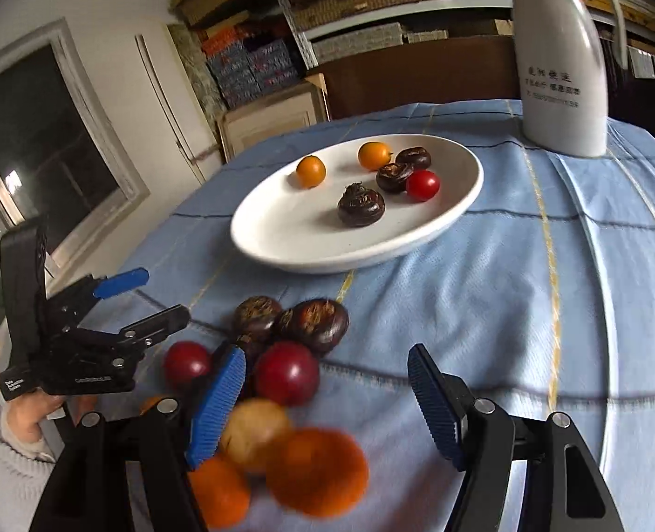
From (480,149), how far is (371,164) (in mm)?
153

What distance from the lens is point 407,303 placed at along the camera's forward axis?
0.187m

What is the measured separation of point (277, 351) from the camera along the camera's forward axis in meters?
0.153

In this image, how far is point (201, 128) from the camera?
1315 mm

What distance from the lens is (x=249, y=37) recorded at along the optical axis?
3.700 ft

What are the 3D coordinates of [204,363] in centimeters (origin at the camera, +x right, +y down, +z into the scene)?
(-8.4, 6.6, 17.6)

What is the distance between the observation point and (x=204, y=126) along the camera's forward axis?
133.1cm

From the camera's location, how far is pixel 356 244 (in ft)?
0.788

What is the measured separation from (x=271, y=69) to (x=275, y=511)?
5.094 feet

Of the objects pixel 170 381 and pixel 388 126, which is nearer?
pixel 170 381

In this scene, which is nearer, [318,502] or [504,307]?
[318,502]

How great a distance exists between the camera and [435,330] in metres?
0.165

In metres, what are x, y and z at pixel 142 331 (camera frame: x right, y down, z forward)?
(-0.120, 0.041, 0.155)

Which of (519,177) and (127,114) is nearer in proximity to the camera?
(519,177)

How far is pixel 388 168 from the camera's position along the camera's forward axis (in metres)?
0.277

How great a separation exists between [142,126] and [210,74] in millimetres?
520

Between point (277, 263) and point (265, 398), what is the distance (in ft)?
0.321

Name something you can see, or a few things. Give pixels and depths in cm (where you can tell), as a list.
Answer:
- blue-clothed worktop (488,293): 16.9 cm
- white plate (279,246): 27.5 cm
- pale yellowish fruit (255,432): 12.3 cm
- white jug (558,73)
